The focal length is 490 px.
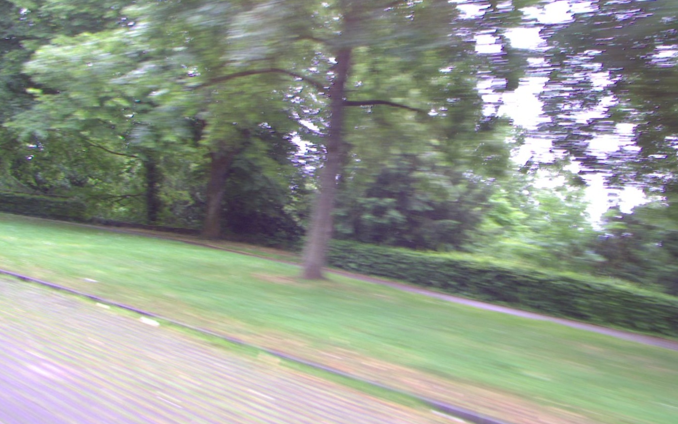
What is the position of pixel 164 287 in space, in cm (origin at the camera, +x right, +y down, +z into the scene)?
(-282, 120, 837)

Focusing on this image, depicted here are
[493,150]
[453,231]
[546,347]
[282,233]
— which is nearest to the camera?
[546,347]

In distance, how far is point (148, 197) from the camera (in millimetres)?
31035

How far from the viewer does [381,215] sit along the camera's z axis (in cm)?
1878

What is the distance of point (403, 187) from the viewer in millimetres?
18407

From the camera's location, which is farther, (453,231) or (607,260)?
(453,231)

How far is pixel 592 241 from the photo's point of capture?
57.1ft

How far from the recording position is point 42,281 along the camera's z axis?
8388 millimetres

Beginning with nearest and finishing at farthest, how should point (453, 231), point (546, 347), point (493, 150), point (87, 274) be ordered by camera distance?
point (546, 347) < point (87, 274) < point (493, 150) < point (453, 231)

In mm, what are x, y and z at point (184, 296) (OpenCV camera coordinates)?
(-2356, 1267, 7854)

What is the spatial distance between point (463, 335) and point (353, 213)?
13243 mm

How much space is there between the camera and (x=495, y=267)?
15.4m

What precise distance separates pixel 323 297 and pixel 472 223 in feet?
37.5

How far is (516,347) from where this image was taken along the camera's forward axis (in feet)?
20.8

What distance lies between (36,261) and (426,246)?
13661mm

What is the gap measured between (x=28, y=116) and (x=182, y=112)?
385 inches

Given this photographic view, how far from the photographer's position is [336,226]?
21.6 m

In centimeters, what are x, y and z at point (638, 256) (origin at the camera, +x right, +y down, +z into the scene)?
(1061, 150, 1644)

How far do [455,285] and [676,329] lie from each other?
6.52 metres

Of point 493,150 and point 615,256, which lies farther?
point 615,256

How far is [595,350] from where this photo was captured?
7140 millimetres

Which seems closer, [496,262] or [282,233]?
[496,262]

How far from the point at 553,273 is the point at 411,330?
31.0 ft
